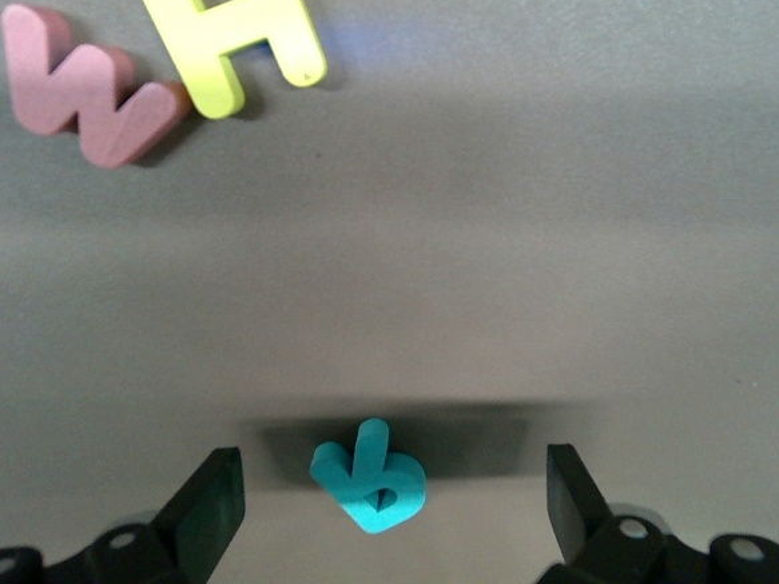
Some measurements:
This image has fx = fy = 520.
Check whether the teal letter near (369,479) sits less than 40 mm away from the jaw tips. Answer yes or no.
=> yes
